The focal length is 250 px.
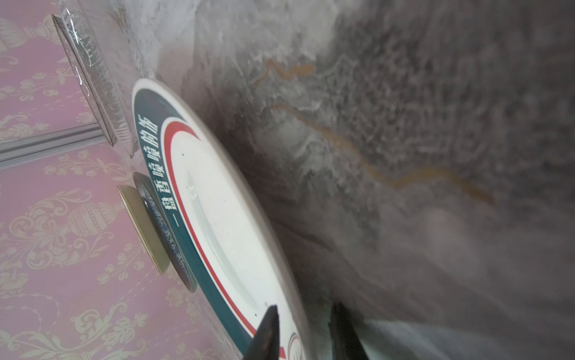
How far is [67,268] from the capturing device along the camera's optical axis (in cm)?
62.9

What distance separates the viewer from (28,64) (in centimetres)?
48.4

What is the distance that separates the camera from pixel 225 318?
202 mm

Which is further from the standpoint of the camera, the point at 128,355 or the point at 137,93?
the point at 128,355

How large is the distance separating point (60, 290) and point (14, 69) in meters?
0.447

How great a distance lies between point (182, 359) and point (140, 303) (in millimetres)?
176

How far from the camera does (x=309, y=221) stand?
87 millimetres

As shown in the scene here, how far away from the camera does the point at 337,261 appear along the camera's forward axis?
0.082 metres

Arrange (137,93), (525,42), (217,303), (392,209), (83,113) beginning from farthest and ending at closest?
(83,113)
(217,303)
(137,93)
(392,209)
(525,42)

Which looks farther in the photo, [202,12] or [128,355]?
[128,355]

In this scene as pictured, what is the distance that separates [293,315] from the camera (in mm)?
77

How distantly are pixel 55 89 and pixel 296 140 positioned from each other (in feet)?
2.333

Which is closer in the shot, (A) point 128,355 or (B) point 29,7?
(B) point 29,7

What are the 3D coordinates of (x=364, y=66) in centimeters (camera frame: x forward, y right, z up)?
(5.0, 1.6, 2.2)

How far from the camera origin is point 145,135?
0.168m

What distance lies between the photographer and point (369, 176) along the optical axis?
5.9 cm

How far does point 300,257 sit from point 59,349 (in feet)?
2.521

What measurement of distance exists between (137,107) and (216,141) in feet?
0.305

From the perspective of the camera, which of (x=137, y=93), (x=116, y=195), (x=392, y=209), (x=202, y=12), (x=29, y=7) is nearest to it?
(x=392, y=209)

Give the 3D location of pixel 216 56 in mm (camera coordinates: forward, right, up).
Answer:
(94, -26, 43)

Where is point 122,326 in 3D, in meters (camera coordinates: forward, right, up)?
(0.637, -0.403, -0.336)

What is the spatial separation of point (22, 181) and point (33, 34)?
1.228 ft

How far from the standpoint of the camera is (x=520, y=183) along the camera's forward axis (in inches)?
1.44
